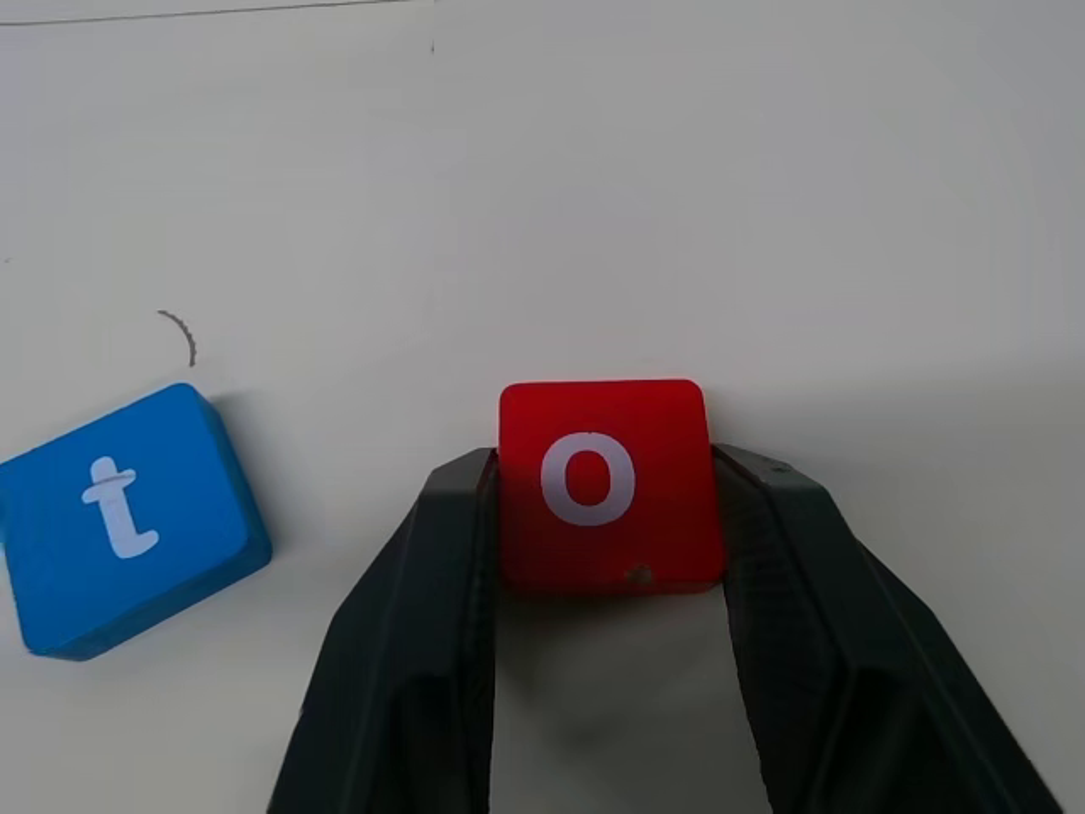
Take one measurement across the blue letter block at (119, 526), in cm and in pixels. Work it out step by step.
True size ≈ 3.3 cm
Edge pixels: (76, 431), (162, 617)
Size in the image = √((162 - 76)² + (617 - 431)²) = 205 px
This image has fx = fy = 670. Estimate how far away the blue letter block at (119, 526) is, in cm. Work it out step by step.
Depth = focal length · true size / size in the image = 670 · 3.3 / 205 = 10.8 cm
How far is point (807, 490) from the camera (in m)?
0.077
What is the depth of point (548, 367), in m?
0.127
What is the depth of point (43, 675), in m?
0.105
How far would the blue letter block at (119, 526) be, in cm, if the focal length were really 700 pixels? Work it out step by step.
Depth = focal length · true size / size in the image = 700 · 3.3 / 205 = 11.3 cm
